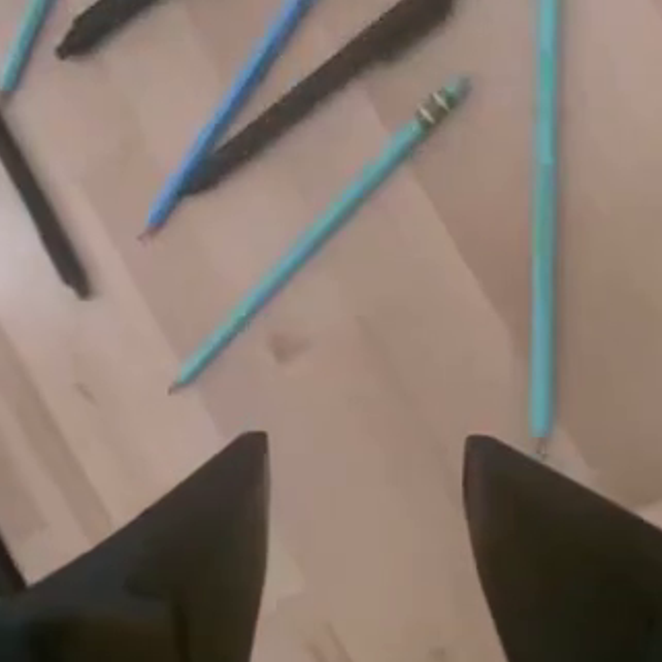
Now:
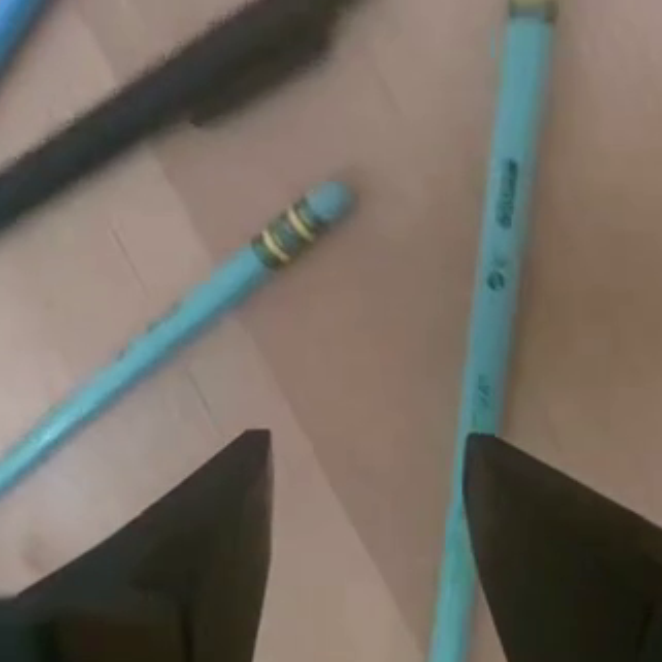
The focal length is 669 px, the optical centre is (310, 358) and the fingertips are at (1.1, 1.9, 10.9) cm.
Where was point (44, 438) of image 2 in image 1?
[288, 265]
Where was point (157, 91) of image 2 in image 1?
[356, 50]
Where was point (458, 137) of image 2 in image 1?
[523, 44]
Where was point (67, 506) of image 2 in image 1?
[300, 309]
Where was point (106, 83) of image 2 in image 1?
[330, 52]
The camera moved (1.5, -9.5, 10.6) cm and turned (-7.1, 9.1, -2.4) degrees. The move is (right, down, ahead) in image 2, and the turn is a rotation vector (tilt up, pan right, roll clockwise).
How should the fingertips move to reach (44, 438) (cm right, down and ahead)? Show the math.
Match in image 1: (288, 265)
Lens distortion: small
Without the rotation = (288, 265) rotated by (7.1, -9.1, 2.4) degrees = (184, 173)
Shift in y = 173 - 438 = -265 px
Pixels from centre = 173 - 358 = -185 px
Depth = (focal length * move down - pixels from centre * move ahead) / shift = (669 * (-9.5) - (-185) * 10.6) / (-265) = (-6355.5 - (-1961)) / (-265) = -4394.5 / (-265) = 16.6 cm
Right of the camera = (x - centre x) * depth / focal length = (44 - 310) * 16.6 / 669 = -6.6 cm
Down from the camera = (y - centre y) * depth / focal length = (438 - 358) * 16.6 / 669 = 2.0 cm
From the fingertips = (right, down, depth) - fingertips = (-6.6, 2.0, 16.6) - (1.1, 1.9, 10.9) = (-7.7, 0.1, 5.7) cm
Would closing now pinch that exact spot? no
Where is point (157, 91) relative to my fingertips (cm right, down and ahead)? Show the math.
Match in image 1: (356, 50)
Lens distortion: small
Without the rotation = (356, 50) rotated by (7.1, -9.1, 2.4) degrees = (265, -57)
Shift in y = -57 - 91 = -148 px
Pixels from centre = -57 - 358 = -415 px
Depth = (focal length * move down - pixels from centre * move ahead) / shift = (669 * (-9.5) - (-415) * 10.6) / (-148) = (-6355.5 - (-4399)) / (-148) = -1956.5 / (-148) = 13.2 cm
Right of the camera = (x - centre x) * depth / focal length = (157 - 310) * 13.2 / 669 = -3.0 cm
Down from the camera = (y - centre y) * depth / focal length = (91 - 358) * 13.2 / 669 = -5.3 cm
From the fingertips = (right, down, depth) - fingertips = (-3.0, -5.3, 13.2) - (1.1, 1.9, 10.9) = (-4.1, -7.2, 2.3) cm
Would closing now pinch that exact spot? no
